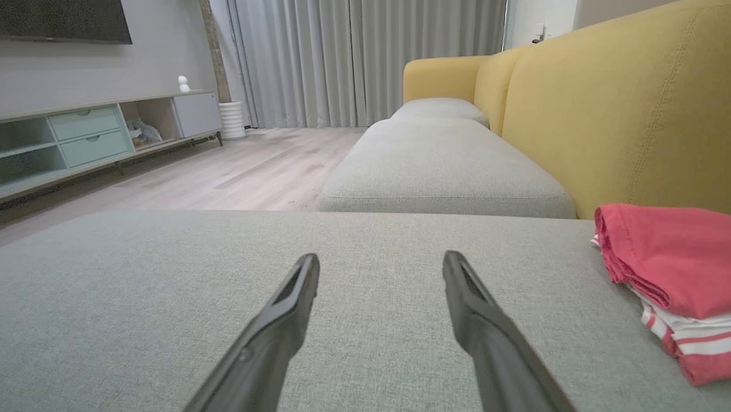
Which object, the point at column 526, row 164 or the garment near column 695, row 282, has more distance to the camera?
The point at column 526, row 164 is further away.
